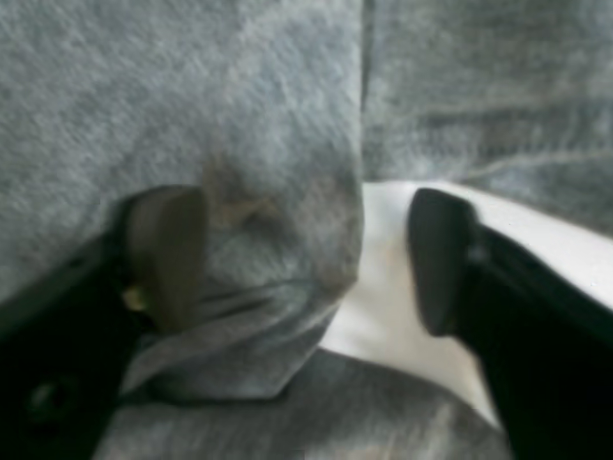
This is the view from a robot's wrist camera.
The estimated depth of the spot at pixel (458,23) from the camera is 112 millimeters.
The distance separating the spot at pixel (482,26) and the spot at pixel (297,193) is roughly 80 millimeters.
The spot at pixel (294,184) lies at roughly 99 millimeters from the camera.
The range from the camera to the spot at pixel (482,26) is 110 millimeters.
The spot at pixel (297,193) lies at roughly 99 millimeters from the camera.
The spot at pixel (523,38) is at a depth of 105 millimeters.
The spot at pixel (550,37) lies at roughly 102 millimeters from the camera.
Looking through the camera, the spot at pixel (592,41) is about 98 millimeters away.
